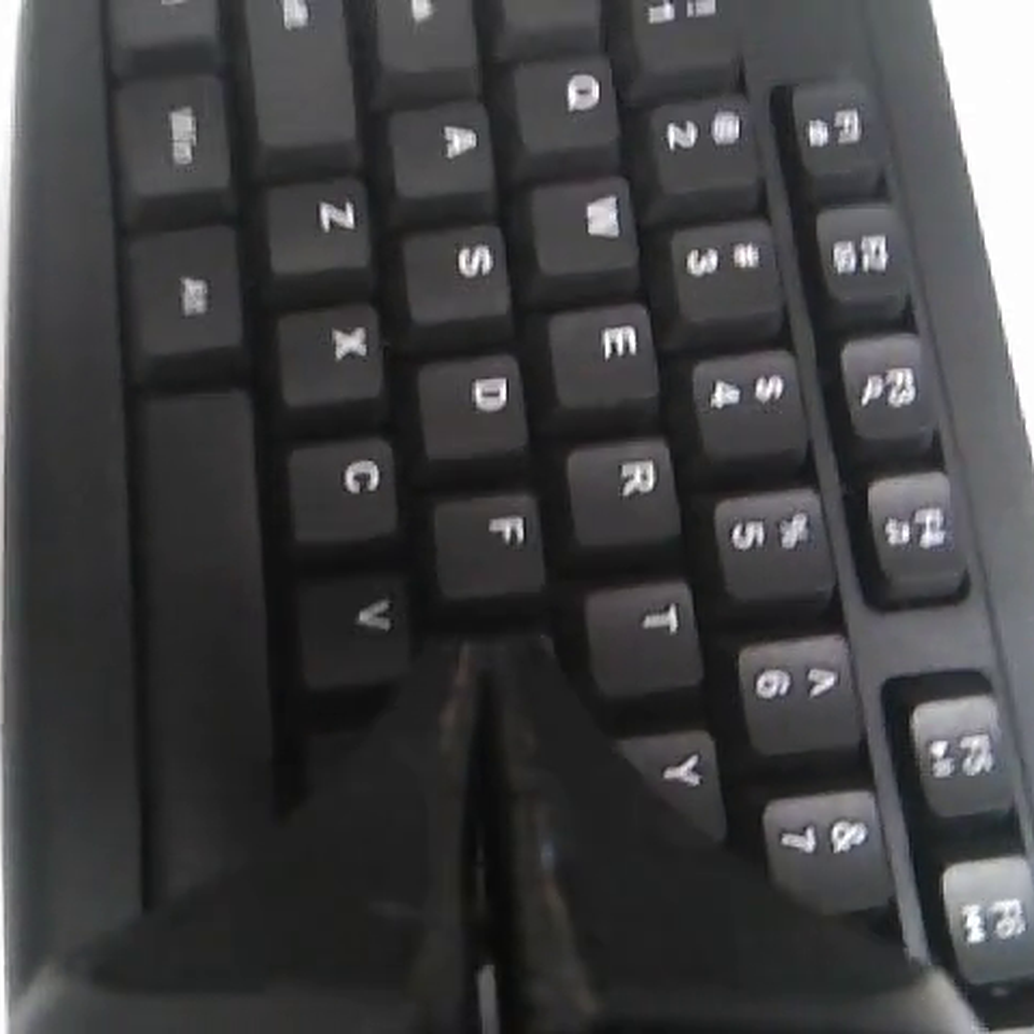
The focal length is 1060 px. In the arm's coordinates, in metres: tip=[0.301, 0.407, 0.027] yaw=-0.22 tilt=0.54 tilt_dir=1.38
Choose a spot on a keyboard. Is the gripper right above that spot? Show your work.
Keyboard: pixel (565, 322)
Where the gripper would land: (480, 757)
Offset right in the image ≈ 0.011 m
Offset up in the image ≈ 0.061 m
Image right, in the arm's axes = (cos(yaw), sin(yaw)) = (cos(-0.22), sin(-0.22)) = (0.976, -0.218)
Image up, in the arm's axes = (-sin(yaw), cos(yaw)) = (0.218, 0.976)
Move = offset right × image right + offset up × image up = 0.011 × (0.976, -0.218) + 0.061 × (0.218, 0.976) = (0.024, 0.057) m
Target = tip + move = (0.301, 0.407) + (0.024, 0.057) = (0.325, 0.464) m
Distance to move = √(0.024² + 0.057²) = 0.062 m
Lined up (within 0.02 m)? 0.062 ≥ 0.02, so no
